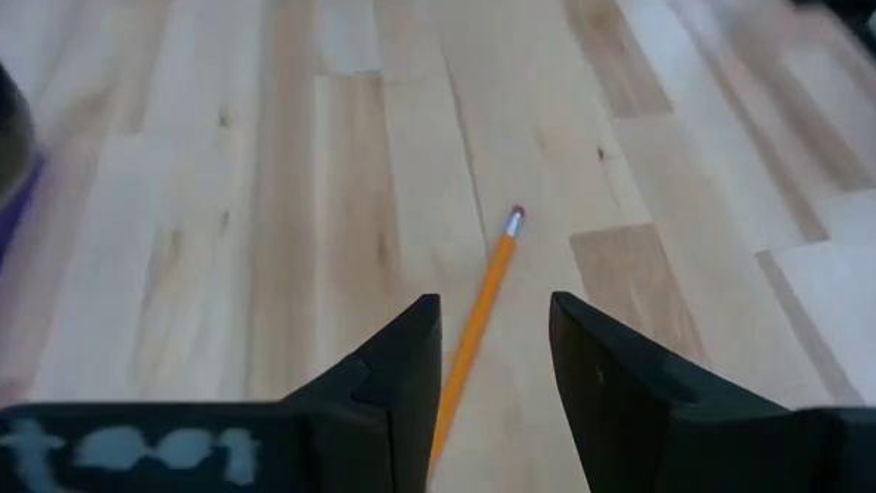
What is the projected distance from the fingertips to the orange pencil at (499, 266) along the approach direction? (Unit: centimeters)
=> Roughly 12.4 cm ahead of the tips.
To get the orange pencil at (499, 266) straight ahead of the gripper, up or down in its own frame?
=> Go down.
